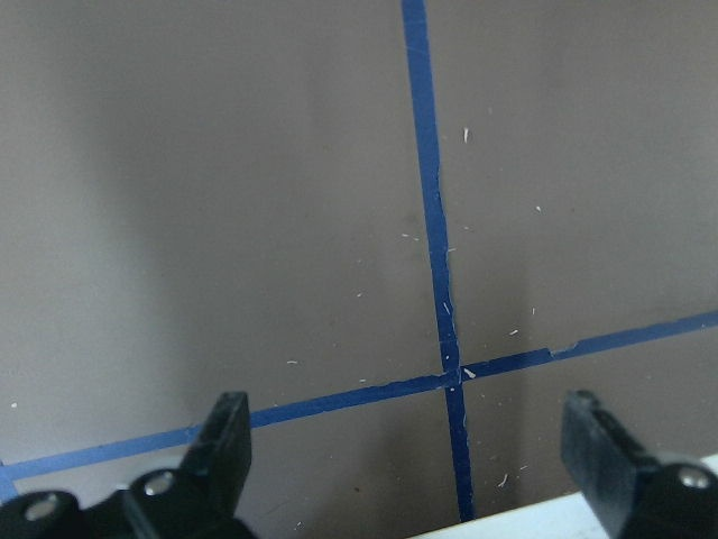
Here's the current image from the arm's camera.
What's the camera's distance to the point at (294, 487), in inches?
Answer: ~11.5 inches.
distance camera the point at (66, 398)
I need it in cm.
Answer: ~25.6 centimetres.
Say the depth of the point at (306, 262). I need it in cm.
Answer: ~24.7 centimetres.
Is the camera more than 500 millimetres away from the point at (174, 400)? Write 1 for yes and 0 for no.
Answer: 0
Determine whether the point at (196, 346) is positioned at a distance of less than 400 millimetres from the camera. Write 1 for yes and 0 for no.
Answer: 1
